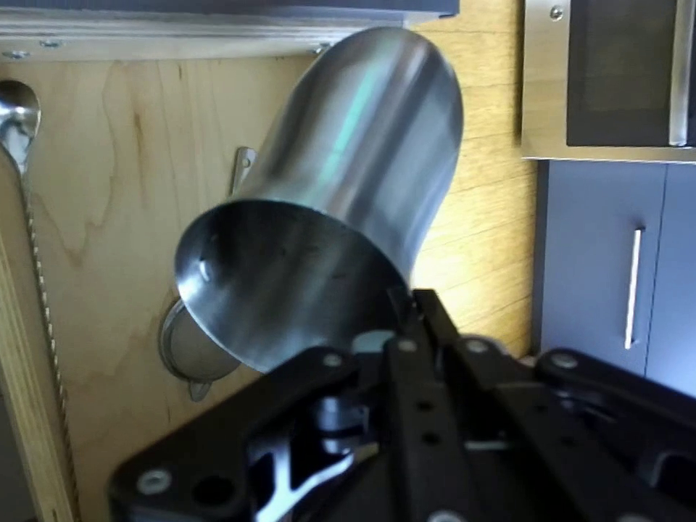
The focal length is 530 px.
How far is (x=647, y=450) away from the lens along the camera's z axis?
108 millimetres

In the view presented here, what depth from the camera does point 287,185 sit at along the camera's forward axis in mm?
145

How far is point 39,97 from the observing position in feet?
0.933

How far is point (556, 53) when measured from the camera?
1.397 m

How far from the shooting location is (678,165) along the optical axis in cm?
129.1

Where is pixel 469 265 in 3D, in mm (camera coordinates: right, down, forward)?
(340, 13, 1529)

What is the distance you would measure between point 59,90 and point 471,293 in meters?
1.387

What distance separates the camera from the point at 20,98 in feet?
0.897

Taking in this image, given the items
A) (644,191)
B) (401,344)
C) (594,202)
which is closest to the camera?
(401,344)

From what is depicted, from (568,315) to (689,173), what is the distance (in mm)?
525

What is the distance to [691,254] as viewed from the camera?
1.316 m

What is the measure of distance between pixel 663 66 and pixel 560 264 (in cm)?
59.7

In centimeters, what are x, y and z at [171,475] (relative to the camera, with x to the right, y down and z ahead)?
(-2.8, 3.4, 8.3)

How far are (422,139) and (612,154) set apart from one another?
135.2 centimetres

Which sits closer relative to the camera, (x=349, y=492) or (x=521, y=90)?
(x=349, y=492)

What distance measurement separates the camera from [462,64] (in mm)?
1355

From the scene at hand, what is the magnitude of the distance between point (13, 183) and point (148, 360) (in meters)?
0.145

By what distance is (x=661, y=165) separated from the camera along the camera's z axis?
1320 millimetres

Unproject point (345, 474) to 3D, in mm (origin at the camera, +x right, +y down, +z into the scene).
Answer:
(-1, 36, 90)

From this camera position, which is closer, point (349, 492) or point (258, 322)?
point (349, 492)

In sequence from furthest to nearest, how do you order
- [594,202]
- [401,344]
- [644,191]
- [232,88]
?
1. [594,202]
2. [644,191]
3. [232,88]
4. [401,344]

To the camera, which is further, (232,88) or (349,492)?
(232,88)

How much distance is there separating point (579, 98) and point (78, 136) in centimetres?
134.6
